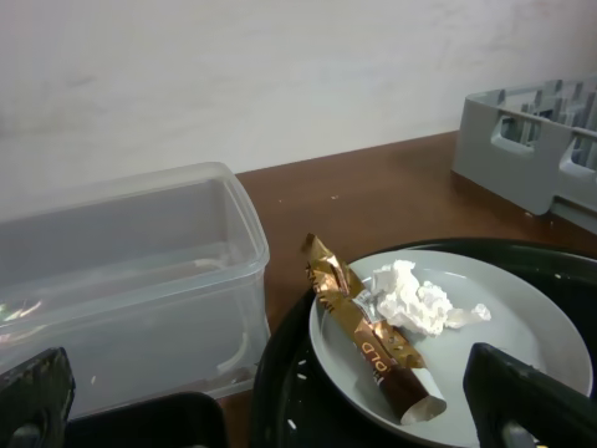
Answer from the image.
How should I move, left or right, to get my gripper in line with the plate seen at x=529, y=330?
For the plate, it's right.
How far apart are the jaw tips and the wrapper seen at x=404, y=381?
I'd put it at 19.4 cm.
If we only count the gripper's forward direction, how far is the plate from the fingertips?
It's 17.2 cm.
